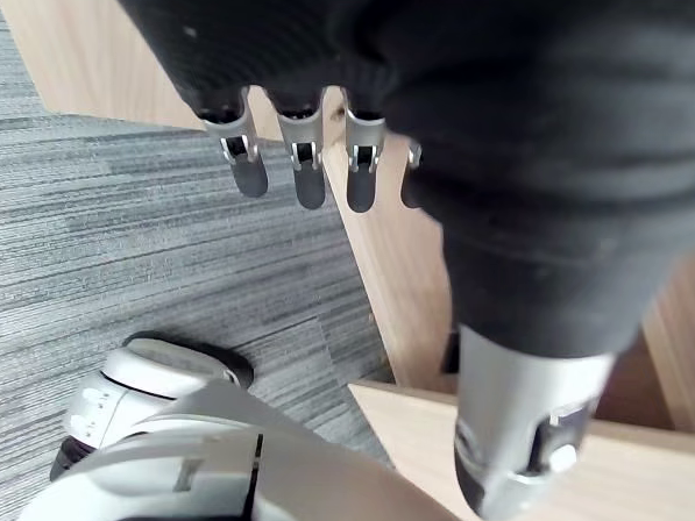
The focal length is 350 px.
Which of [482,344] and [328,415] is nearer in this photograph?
[482,344]

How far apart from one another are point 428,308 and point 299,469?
658 millimetres

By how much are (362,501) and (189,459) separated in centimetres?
4.6

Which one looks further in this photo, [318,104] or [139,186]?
[139,186]

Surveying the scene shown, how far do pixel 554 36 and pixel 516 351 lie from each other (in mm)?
40

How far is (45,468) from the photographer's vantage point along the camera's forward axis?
45.5 centimetres

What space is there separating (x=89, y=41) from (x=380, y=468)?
501 millimetres

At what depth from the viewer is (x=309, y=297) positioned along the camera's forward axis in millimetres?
672

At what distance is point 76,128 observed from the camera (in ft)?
1.813

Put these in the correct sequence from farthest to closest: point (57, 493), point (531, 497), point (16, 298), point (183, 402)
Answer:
point (16, 298) → point (183, 402) → point (57, 493) → point (531, 497)

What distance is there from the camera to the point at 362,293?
0.727m

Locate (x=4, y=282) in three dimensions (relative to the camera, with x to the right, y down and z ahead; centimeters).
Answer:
(-46.2, 2.9, 47.7)

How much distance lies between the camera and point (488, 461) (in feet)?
0.213

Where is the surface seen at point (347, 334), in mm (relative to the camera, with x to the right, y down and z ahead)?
(1, 146, 693)

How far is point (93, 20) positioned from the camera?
360 mm

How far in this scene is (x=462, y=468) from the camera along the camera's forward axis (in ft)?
0.235

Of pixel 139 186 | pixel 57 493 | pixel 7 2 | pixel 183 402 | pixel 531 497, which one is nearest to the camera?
pixel 531 497

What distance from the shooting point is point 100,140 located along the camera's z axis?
1.853ft

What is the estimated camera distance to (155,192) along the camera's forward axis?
586 mm

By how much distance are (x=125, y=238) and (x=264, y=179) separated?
48.2 centimetres

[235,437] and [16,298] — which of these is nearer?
[235,437]

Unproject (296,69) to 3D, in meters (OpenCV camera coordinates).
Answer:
(-0.009, -0.035, 0.065)

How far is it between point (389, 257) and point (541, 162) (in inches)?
26.02
